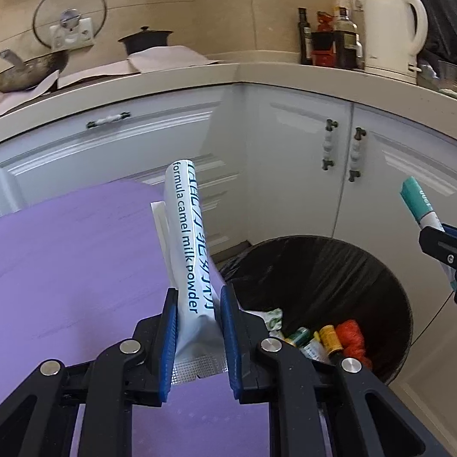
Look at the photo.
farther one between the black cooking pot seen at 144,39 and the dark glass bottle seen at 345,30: The black cooking pot
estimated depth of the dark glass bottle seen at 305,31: 67.9 cm
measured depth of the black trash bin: 38.0 cm
